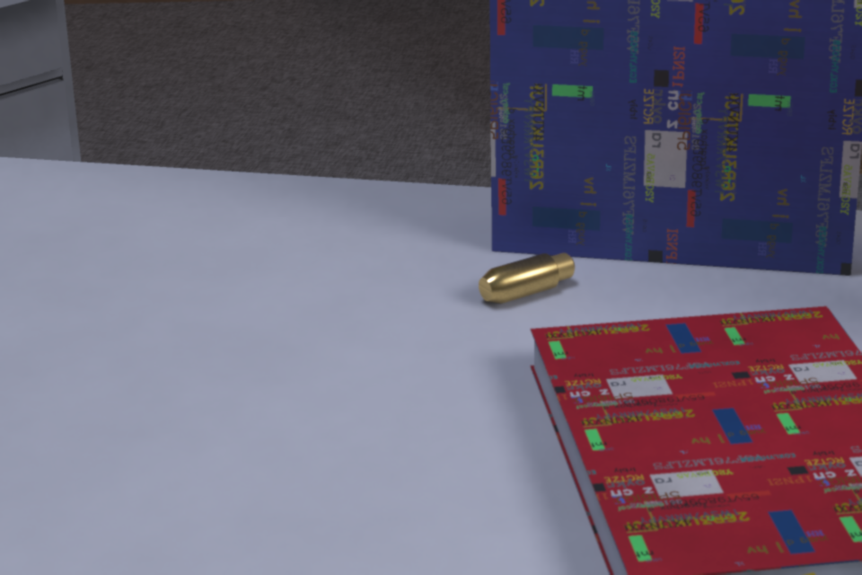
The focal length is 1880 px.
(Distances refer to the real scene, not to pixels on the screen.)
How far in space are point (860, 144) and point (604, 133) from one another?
0.132 metres

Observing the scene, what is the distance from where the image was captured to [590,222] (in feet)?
3.339

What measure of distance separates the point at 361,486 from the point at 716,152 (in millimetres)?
293

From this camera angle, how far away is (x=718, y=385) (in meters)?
0.848

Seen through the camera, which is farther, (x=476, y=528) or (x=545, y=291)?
(x=545, y=291)

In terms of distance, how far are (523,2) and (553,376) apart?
0.722 feet

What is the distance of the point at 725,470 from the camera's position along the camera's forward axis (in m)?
0.782

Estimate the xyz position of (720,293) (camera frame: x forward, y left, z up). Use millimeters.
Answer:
(984, -151, -3)

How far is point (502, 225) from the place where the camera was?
1029 mm

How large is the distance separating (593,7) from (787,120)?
115 mm

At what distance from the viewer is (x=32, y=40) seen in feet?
6.917

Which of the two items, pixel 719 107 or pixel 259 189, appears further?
pixel 259 189

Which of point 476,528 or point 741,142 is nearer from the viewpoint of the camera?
point 476,528

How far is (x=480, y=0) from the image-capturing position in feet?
12.269

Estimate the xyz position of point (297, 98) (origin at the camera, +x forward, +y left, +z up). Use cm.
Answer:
(323.6, 22.9, 32.5)

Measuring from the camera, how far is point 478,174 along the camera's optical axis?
2900 millimetres

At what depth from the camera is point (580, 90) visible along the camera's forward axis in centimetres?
98.7
